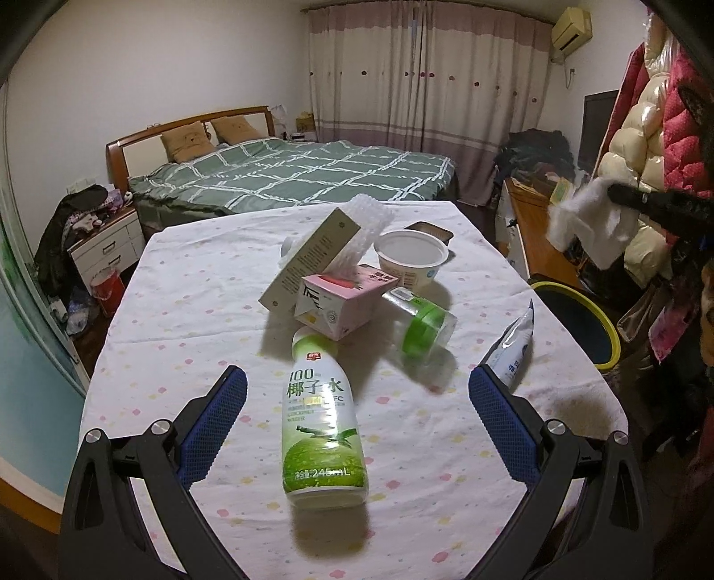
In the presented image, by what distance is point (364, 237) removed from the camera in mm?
314

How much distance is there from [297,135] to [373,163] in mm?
2011

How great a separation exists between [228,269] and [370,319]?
230 mm

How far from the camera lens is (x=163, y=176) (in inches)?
60.29

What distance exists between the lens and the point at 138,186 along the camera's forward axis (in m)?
1.45

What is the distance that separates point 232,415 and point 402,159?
2.08 meters

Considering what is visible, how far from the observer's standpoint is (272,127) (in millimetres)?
2686

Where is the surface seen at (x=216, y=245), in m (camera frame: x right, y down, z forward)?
(-0.232, -0.082, 0.418)

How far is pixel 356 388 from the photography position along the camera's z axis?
231 millimetres

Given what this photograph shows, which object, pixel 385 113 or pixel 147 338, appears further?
pixel 385 113

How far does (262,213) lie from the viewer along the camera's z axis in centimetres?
48.1

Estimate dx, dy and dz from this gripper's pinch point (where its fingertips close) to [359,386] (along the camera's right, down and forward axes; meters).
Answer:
(0.005, 0.047, 0.103)

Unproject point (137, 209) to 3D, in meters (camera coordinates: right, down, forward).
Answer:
(-1.535, -0.598, 1.428)

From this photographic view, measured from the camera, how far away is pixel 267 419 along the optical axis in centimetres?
20.3

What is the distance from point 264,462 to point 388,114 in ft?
10.94

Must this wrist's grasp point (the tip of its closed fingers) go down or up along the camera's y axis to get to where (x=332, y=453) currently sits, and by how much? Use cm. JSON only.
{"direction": "down", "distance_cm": 5.5}

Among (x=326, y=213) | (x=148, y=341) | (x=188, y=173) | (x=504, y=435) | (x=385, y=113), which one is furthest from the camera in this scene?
(x=385, y=113)

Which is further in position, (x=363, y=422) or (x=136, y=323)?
(x=136, y=323)

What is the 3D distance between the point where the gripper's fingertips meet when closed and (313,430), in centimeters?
5.5

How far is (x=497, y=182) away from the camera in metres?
1.99

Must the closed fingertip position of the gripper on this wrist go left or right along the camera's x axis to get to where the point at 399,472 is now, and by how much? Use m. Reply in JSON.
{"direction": "right", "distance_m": 0.035}

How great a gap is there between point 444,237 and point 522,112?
9.766ft

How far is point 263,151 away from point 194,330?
7.658 feet

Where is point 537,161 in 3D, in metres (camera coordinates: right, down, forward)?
(1.495, -1.081, 1.667)

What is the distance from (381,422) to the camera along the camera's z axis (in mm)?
206

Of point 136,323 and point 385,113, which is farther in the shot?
point 385,113

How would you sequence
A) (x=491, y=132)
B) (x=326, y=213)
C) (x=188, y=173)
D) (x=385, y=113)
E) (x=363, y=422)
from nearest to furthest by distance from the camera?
(x=363, y=422), (x=326, y=213), (x=188, y=173), (x=491, y=132), (x=385, y=113)
